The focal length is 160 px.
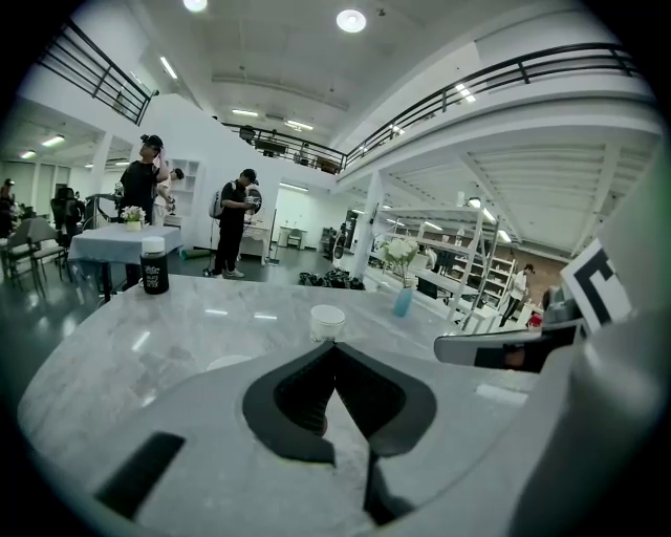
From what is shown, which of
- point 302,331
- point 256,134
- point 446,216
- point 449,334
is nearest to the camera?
point 302,331

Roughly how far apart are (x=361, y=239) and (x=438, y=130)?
2220 millimetres

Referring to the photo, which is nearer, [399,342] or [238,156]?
[399,342]

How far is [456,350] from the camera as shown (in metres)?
0.095

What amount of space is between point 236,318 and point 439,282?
6.207ft

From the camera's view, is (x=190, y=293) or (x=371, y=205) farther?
(x=371, y=205)

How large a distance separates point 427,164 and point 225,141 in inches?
149.55

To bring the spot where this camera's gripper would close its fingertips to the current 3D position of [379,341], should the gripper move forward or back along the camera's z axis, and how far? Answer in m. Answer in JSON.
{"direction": "forward", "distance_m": 0.290}

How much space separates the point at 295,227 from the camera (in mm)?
5115

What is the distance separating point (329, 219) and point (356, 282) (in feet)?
10.850

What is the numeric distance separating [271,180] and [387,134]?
2933 millimetres

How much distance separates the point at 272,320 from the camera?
39.0 centimetres

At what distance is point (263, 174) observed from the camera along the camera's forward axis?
295.4 centimetres

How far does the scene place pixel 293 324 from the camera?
1.303ft

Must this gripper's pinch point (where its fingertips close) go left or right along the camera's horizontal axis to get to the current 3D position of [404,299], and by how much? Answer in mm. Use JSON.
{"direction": "right", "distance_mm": 251}

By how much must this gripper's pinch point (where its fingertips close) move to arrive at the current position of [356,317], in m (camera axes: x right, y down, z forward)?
(0.064, 0.124, 0.402)

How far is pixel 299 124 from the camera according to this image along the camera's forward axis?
4.771m

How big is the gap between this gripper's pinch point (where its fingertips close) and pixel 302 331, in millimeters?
306

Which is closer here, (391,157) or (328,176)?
(391,157)

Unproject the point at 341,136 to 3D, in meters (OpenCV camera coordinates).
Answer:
(0.212, -4.642, 4.848)

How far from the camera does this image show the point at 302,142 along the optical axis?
13.759 ft

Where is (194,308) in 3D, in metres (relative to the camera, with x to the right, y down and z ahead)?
(-0.369, 0.117, 0.326)

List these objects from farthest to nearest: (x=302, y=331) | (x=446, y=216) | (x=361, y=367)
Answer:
1. (x=446, y=216)
2. (x=302, y=331)
3. (x=361, y=367)

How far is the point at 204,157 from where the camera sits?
7.349 ft

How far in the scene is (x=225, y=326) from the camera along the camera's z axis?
1.026 feet

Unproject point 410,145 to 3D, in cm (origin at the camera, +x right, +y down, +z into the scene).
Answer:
(115.5, -183.6, 196.6)

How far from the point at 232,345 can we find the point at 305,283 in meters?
2.161
